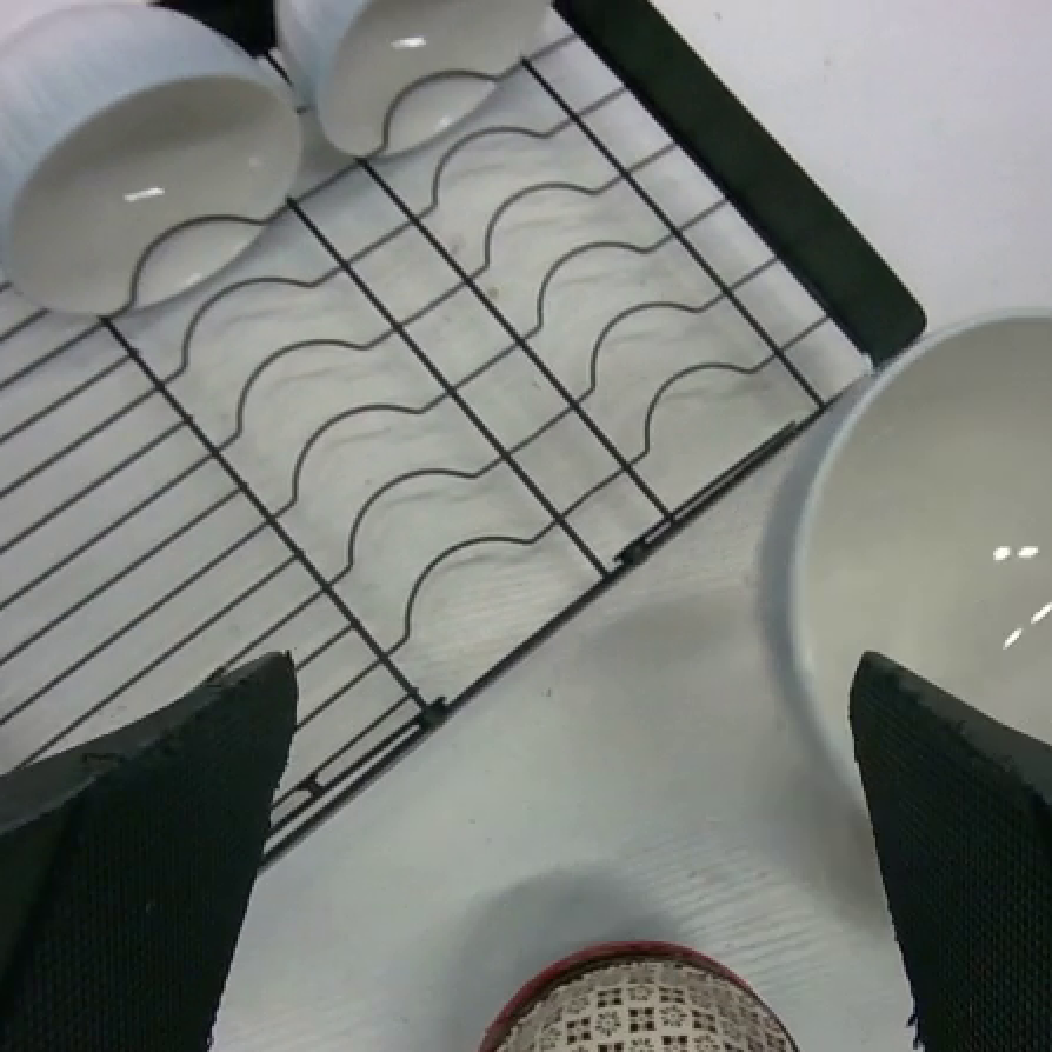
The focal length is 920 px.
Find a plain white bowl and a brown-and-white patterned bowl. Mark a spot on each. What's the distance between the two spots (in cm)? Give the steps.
Plain white bowl: pixel (391, 71), depth ≈ 38.1 cm
Brown-and-white patterned bowl: pixel (631, 1036), depth ≈ 30.1 cm
Offset across the image ≈ 37.6 cm
Depth offset = 38.1 - 30.1 = 8.0 cm
Distance = √(offset across the image² + depth offset²) = √(37.6² + 8.0²) = 38.4 cm
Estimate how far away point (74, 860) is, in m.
0.084
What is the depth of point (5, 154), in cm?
28.5
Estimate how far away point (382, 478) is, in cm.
39.2
